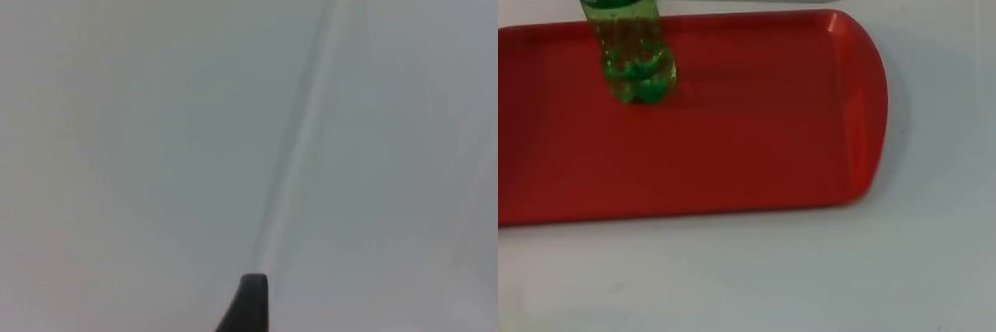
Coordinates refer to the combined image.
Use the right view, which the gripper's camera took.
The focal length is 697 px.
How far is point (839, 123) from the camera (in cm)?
59.1
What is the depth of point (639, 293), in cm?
48.8
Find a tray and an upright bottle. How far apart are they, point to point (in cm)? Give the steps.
Tray: at (746, 130), depth ≈ 59.0 cm
Upright bottle: at (625, 38), depth ≈ 57.1 cm
Difference in the image plane ≈ 11.8 cm
Depth difference = 59.0 - 57.1 = 1.9 cm
Total distance = √(difference in the image plane² + depth difference²) = √(11.8² + 1.9²) = 12.0 cm
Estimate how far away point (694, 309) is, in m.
0.477
